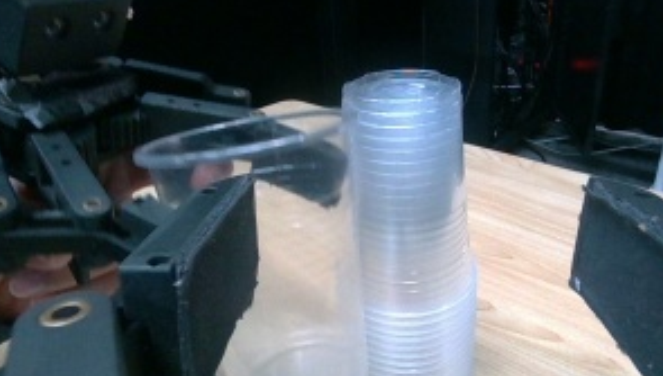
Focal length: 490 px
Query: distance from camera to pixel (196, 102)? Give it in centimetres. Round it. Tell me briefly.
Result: Maybe 20 centimeters.
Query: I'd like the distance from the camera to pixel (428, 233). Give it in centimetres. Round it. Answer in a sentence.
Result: The depth is 20 centimeters.
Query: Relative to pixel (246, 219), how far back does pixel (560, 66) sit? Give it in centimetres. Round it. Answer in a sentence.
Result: My estimate is 190 centimeters.
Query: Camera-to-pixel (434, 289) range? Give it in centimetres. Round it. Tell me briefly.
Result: Roughly 21 centimeters.
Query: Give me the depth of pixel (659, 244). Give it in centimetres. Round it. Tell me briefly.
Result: About 7 centimeters.
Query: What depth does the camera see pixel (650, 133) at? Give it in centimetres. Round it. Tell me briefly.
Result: Roughly 191 centimeters.
